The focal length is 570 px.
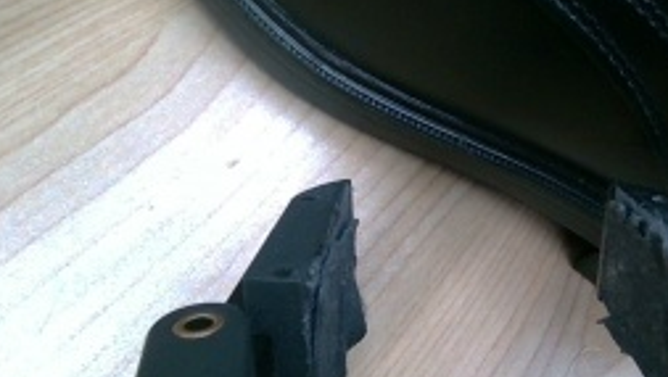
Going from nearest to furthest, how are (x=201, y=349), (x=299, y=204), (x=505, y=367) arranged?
(x=201, y=349)
(x=299, y=204)
(x=505, y=367)

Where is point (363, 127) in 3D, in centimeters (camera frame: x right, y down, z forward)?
(0.7, -1.4, 13.9)

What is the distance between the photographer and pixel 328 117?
14.2 cm

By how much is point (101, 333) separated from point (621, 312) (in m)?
0.10

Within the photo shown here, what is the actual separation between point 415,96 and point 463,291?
4.7 cm

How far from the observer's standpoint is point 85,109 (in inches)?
5.29

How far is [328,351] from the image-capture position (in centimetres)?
8.1

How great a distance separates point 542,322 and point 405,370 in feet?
0.12

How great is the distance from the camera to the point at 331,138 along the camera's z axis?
0.460ft

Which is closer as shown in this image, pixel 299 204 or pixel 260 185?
pixel 299 204

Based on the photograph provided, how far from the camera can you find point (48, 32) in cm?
13.9

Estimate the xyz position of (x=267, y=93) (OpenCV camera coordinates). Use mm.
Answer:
(-15, -23, 142)

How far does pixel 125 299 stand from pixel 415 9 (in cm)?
8.2

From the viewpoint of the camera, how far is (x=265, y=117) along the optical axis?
14.0cm

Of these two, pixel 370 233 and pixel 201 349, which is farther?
pixel 370 233

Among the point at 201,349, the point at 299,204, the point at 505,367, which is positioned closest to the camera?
the point at 201,349

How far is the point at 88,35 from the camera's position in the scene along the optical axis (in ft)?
0.46

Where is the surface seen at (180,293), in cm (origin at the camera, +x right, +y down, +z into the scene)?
(-3.1, 2.2, 12.3)

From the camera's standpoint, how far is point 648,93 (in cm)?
9.2

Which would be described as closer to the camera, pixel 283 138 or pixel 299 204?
pixel 299 204

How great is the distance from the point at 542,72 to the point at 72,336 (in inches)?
4.07

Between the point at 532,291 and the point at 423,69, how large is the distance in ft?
0.20

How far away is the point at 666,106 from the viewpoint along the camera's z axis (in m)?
0.09
